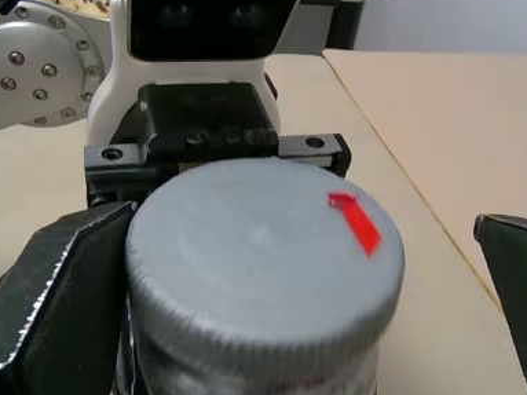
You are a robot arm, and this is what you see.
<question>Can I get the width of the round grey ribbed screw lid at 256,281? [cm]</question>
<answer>approx. 4.5 centimeters</answer>
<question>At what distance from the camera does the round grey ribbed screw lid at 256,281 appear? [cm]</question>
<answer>approx. 8.4 centimeters</answer>
